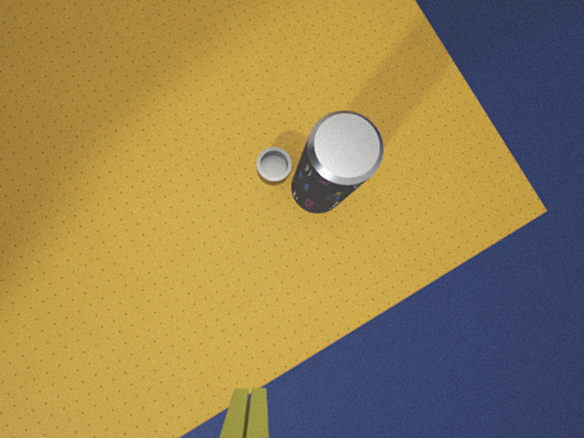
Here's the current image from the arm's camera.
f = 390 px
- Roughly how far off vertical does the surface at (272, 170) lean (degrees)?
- 90°
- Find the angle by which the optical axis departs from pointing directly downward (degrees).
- 10°
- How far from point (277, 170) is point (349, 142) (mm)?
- 137 millimeters
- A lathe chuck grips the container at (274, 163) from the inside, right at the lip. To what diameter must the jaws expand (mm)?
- 27 millimeters
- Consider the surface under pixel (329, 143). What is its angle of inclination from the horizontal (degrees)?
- 0°
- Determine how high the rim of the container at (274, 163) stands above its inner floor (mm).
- 16 millimeters
